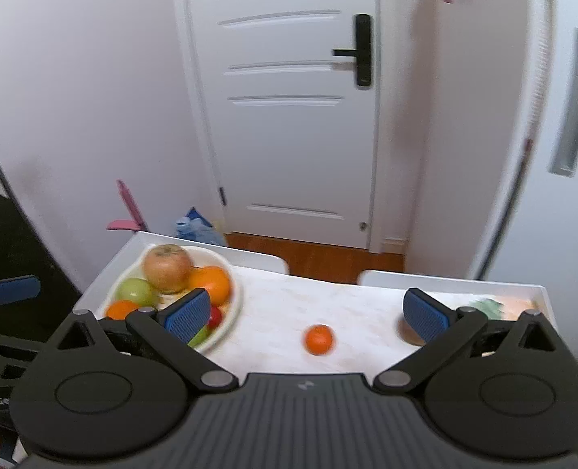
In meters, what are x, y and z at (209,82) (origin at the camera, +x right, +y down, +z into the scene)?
(-0.353, -0.652, 1.159)

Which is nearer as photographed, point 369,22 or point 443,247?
point 443,247

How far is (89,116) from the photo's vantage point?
2.445ft

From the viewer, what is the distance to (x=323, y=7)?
843 millimetres

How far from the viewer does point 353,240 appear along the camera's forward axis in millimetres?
1496

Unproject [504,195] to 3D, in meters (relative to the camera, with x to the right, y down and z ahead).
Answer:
(0.287, -0.049, 0.327)

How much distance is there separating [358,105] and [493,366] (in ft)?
3.767

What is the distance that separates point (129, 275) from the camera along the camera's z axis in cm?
41.4

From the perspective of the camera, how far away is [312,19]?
885mm

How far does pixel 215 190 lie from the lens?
1.525m

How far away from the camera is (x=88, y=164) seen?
790mm

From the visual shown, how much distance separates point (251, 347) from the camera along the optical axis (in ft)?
1.144

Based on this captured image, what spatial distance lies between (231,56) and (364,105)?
573 millimetres

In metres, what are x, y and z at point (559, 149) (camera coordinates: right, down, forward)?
(0.344, -0.104, 0.258)

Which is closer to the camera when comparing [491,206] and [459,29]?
[491,206]

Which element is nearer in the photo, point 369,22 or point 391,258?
point 369,22

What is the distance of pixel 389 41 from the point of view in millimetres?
853

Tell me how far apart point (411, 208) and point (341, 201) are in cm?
32.4

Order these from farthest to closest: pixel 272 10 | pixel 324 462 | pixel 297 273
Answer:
pixel 297 273 → pixel 272 10 → pixel 324 462

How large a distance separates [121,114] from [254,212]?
0.851 m

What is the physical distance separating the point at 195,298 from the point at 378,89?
1097mm

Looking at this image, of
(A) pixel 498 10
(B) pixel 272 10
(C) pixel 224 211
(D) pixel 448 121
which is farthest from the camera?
(C) pixel 224 211

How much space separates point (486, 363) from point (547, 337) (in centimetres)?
2.8
